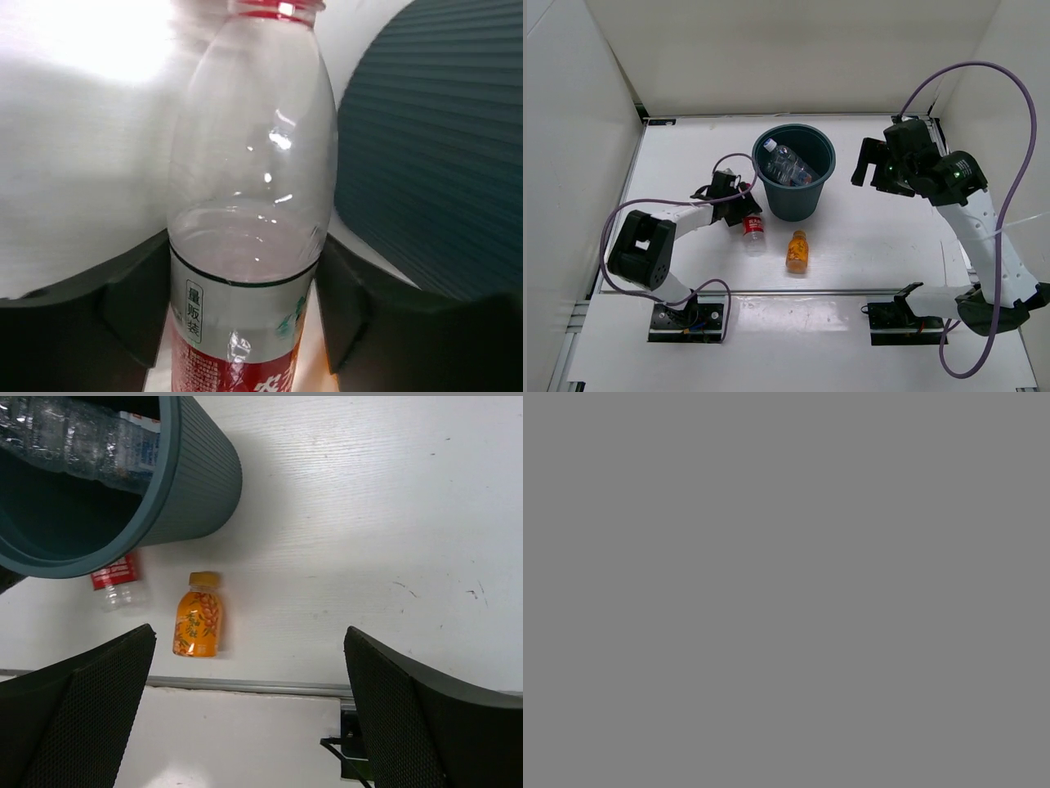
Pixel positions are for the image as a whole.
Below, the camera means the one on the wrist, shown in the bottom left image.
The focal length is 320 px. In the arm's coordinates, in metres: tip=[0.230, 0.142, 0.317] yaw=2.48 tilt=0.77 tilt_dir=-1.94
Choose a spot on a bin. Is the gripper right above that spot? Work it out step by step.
Bin: pixel (197, 486)
Where the gripper would land: (318, 575)
Error right in the picture ≈ -0.092 m
Error up in the picture ≈ 0.093 m
Picture right, in the arm's axes = (cos(yaw), sin(yaw)) = (cos(2.48), sin(2.48)) = (-0.789, 0.614)
Picture up, in the arm's axes = (-sin(yaw), cos(yaw)) = (-0.614, -0.789)
Move = error right × picture right + error up × picture up = -0.092 × (-0.789, 0.614) + 0.093 × (-0.614, -0.789) = (0.015, -0.130) m
Goal = tip + move = (0.230, 0.142) + (0.015, -0.130) = (0.245, 0.012) m
Distance to move = √(0.015² + (-0.130)²) = 0.131 m
Lined up (within 0.02 m)? 0.131 ≥ 0.02, so no
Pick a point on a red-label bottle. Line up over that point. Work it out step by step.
Red-label bottle: pixel (120, 583)
Where the gripper would land: (318, 575)
Error right in the picture ≈ -0.291 m
Error up in the picture ≈ -0.017 m
Picture right, in the arm's axes = (cos(yaw), sin(yaw)) = (cos(2.48), sin(2.48)) = (-0.789, 0.614)
Picture up, in the arm's axes = (-sin(yaw), cos(yaw)) = (-0.614, -0.789)
Move = error right × picture right + error up × picture up = -0.291 × (-0.789, 0.614) + (-0.017) × (-0.614, -0.789) = (0.240, -0.165) m
Goal = tip + move = (0.230, 0.142) + (0.240, -0.165) = (0.470, -0.023) m
Distance to move = √(0.240² + (-0.165)²) = 0.291 m
Lined up already (within 0.02 m)? 0.291 ≥ 0.02, so no
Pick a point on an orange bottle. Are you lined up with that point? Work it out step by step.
Orange bottle: pixel (197, 625)
Where the gripper would land: (318, 575)
Error right in the picture ≈ -0.153 m
Error up in the picture ≈ -0.067 m
Picture right, in the arm's axes = (cos(yaw), sin(yaw)) = (cos(2.48), sin(2.48)) = (-0.789, 0.614)
Picture up, in the arm's axes = (-sin(yaw), cos(yaw)) = (-0.614, -0.789)
Move = error right × picture right + error up × picture up = -0.153 × (-0.789, 0.614) + (-0.067) × (-0.614, -0.789) = (0.162, -0.041) m
Goal = tip + move = (0.230, 0.142) + (0.162, -0.041) = (0.392, 0.101) m
Distance to move = √(0.162² + (-0.041)²) = 0.167 m
Lined up (within 0.02 m)? 0.167 ≥ 0.02, so no
